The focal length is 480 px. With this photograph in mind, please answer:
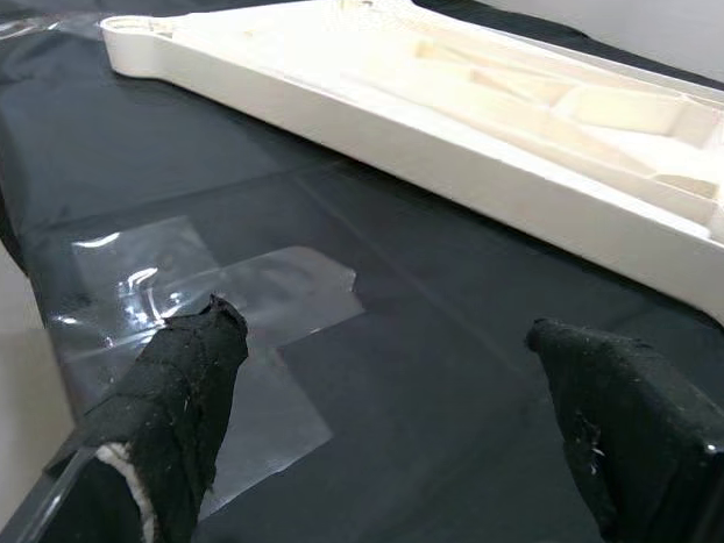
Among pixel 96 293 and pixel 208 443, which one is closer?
pixel 208 443

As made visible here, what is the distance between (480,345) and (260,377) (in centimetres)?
8.6

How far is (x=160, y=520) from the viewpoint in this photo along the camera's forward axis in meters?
0.064

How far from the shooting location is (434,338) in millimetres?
187

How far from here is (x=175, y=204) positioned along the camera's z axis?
23.9cm

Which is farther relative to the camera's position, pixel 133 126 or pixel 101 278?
pixel 133 126

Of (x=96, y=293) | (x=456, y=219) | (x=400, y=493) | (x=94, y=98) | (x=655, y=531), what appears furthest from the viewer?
(x=94, y=98)

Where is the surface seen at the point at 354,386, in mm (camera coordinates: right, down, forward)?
(-2, 40, 165)

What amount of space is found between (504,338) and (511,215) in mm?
88

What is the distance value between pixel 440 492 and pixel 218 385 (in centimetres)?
8.6

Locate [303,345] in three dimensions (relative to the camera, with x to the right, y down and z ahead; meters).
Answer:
(-0.022, 0.028, 0.176)

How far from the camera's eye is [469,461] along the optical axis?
147mm

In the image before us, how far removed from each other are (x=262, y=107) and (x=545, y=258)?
8.03 inches

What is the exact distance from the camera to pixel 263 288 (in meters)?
0.197

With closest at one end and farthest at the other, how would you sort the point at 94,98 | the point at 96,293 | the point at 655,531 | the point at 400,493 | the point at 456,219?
the point at 655,531 → the point at 400,493 → the point at 96,293 → the point at 456,219 → the point at 94,98

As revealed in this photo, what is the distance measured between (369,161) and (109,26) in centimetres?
24.4

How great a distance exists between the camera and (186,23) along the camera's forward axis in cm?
35.9

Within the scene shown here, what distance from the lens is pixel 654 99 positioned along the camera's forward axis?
0.370m

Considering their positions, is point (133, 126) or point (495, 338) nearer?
point (495, 338)

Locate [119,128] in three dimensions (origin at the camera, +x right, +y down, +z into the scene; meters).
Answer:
(-0.152, -0.090, 0.297)

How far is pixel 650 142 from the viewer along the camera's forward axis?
37.0cm

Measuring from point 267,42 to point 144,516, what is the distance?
1.356 ft

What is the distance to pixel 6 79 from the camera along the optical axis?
0.336 meters
